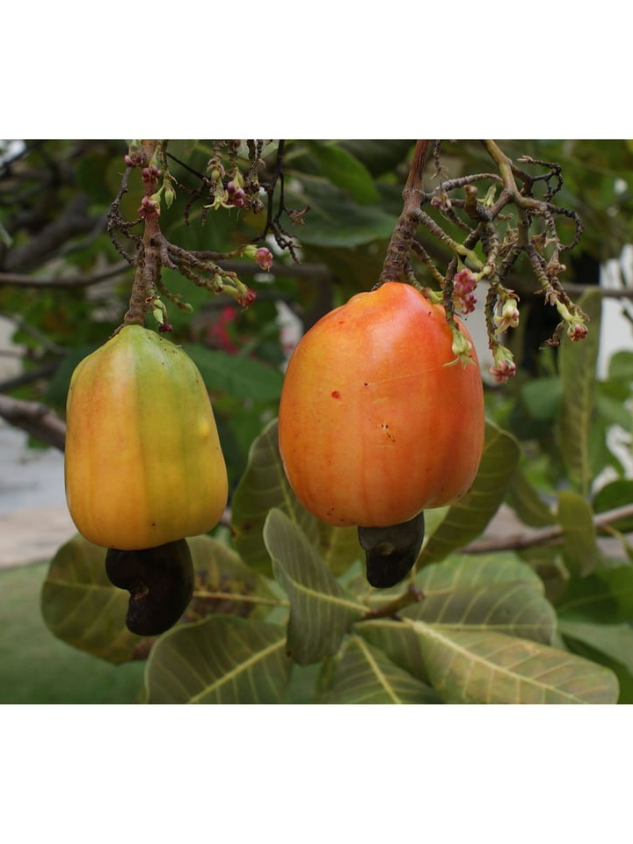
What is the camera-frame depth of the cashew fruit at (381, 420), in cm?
32.6
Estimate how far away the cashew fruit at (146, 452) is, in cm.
32.9
